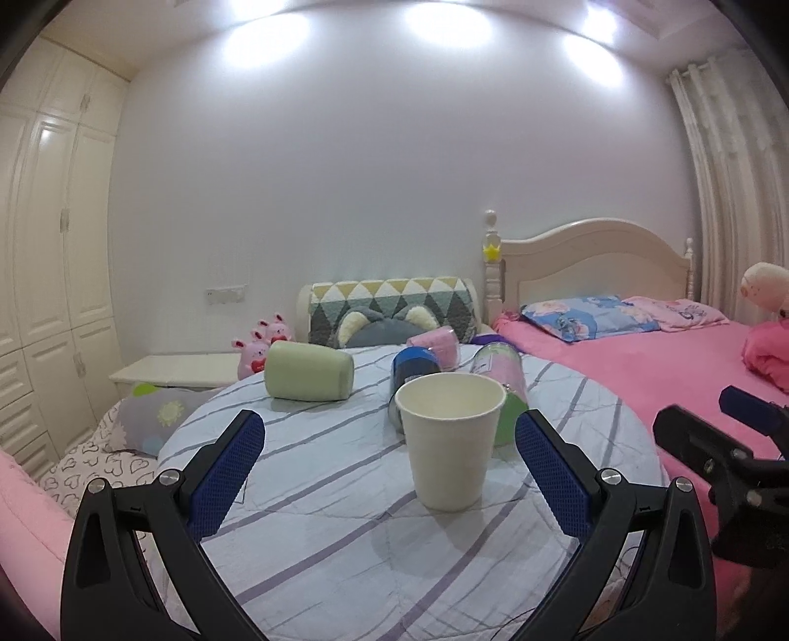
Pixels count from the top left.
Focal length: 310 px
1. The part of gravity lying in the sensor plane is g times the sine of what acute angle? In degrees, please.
about 78 deg
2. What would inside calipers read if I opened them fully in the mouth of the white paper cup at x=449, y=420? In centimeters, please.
about 6.8cm
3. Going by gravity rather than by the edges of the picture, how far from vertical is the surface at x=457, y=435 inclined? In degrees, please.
about 8 deg
